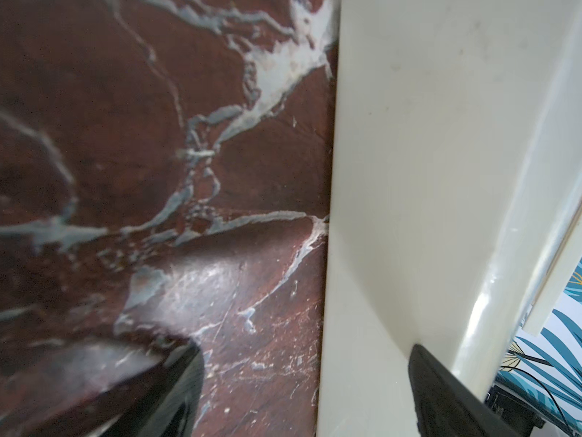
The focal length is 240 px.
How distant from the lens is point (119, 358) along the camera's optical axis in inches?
3.17

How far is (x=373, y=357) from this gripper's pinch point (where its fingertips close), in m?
0.040

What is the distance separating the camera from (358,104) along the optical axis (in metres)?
0.088

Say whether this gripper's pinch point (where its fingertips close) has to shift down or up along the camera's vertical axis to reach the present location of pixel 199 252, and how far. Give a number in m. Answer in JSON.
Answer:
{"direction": "up", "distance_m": 0.039}

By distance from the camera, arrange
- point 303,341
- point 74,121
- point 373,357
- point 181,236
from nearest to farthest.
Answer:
point 74,121, point 181,236, point 373,357, point 303,341

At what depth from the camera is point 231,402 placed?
4.70 inches

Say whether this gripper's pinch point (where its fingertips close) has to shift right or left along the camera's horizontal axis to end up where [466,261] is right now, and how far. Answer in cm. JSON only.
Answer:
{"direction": "right", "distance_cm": 4.8}

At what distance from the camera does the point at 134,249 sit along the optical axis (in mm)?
73

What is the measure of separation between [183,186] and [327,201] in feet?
0.210

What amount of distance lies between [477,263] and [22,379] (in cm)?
12.8

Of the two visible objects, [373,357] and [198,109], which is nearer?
[198,109]

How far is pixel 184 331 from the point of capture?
3.60 inches

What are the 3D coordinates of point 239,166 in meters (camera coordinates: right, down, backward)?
(-0.017, -0.017, -0.084)

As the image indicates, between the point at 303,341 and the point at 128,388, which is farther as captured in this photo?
the point at 303,341

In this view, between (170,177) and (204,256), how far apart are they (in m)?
0.028

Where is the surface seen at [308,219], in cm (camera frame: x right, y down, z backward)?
(0.8, 0.0, -11.1)

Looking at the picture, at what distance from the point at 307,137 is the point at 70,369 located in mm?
101

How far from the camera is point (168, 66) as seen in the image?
0.211 ft

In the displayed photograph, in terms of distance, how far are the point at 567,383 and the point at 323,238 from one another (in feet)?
2.683

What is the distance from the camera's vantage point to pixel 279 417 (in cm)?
14.9

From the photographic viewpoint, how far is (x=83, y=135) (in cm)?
5.9

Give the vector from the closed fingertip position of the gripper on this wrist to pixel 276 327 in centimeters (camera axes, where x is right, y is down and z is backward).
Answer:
(-1.2, 0.1, -2.7)

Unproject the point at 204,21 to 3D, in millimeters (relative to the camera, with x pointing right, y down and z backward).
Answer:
(-23, -49, -66)

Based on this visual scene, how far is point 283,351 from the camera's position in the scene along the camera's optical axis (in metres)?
0.132

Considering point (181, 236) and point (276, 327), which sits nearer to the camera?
point (181, 236)

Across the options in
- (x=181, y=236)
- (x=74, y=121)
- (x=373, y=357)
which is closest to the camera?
(x=74, y=121)
